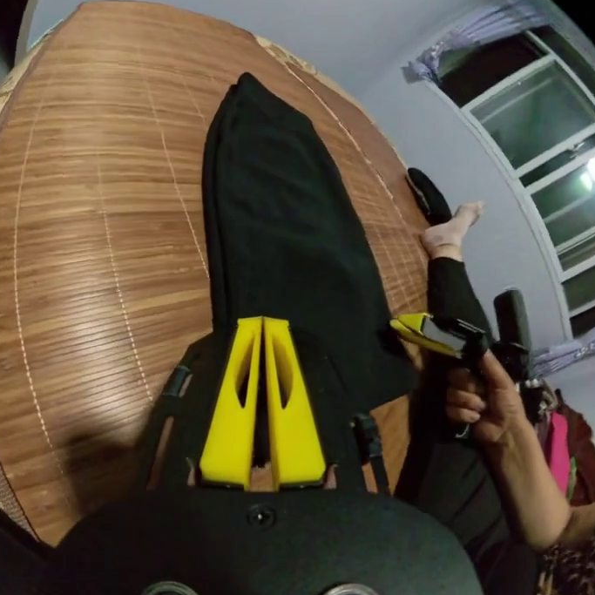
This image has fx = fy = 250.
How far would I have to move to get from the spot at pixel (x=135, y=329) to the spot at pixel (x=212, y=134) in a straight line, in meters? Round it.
0.34 meters
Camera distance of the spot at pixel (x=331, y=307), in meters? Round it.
0.36 meters
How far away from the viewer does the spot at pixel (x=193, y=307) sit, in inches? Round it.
9 inches
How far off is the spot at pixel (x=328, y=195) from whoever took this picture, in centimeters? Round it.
49 centimeters
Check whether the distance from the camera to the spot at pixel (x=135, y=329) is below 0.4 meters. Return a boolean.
True
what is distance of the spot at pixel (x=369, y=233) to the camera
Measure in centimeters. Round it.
58 centimeters
